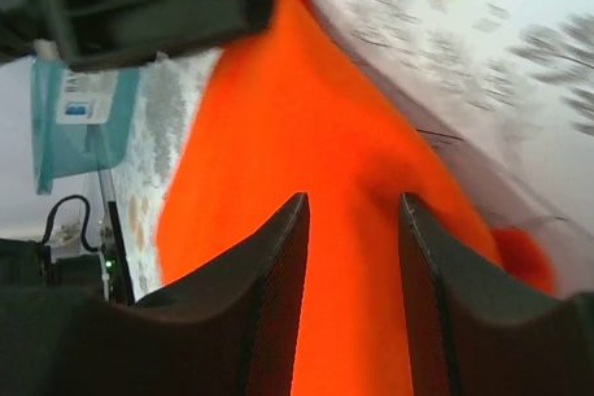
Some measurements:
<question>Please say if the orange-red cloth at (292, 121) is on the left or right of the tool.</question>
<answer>left</answer>
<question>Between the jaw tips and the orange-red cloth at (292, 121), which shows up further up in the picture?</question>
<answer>the orange-red cloth at (292, 121)</answer>
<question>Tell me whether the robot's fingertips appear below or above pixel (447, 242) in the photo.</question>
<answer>above</answer>
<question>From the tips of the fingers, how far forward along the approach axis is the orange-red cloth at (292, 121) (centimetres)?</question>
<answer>6.1 cm</answer>
